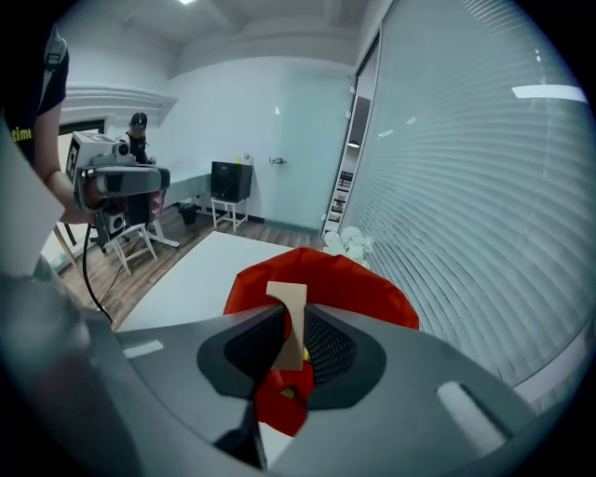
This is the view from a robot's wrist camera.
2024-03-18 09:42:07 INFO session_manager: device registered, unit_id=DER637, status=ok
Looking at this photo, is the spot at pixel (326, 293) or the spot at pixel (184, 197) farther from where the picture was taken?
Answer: the spot at pixel (184, 197)
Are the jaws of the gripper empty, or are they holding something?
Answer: The jaws are holding an object.
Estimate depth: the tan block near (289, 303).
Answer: approx. 10.3 centimeters
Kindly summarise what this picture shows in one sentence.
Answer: The picture shows a wide-angle view from a gripper grasping a pale block over a red item on a white table in a bright room.
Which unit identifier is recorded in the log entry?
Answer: The recorded unit identifier is DER637.
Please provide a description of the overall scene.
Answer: A gripper holds a beige block above a red, fabric-like object on a white table. The surrounding room has white walls, a wooden-look floor and a large ribbed translucent panel on the right. On the left, a person's arm is beside a grey and white handheld device, and another person wearing a dark cap is in the background.
